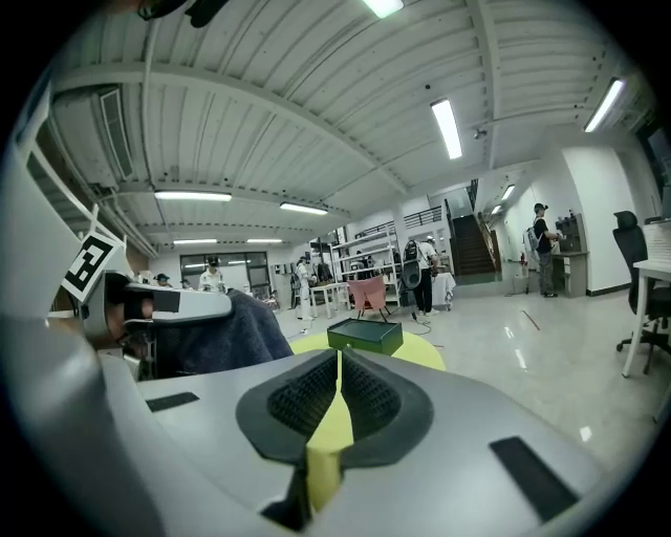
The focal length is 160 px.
Seen from the camera, point (287, 221) lies at a depth of 4.63 m.
Seen from the camera, the box @ (364, 336) lies at a depth of 0.49 m.
Seen from the camera, the cloth @ (225, 334) lies at a depth of 0.12 m.
Seen from the camera, point (254, 227) lies at a depth of 4.52 m.
Seen from the camera, point (265, 133) lies at a depth of 1.55 m.
Seen from the camera, point (283, 197) lies at a depth of 3.25 m.
The image puts point (296, 217) at a depth of 4.44 m.
